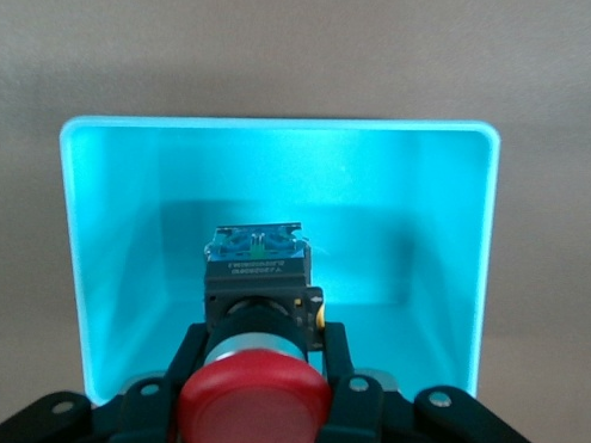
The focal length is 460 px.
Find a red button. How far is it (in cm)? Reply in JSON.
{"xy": [257, 402], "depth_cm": 10.9}
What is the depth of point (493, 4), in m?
0.206
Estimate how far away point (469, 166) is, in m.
0.163
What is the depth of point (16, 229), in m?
0.231
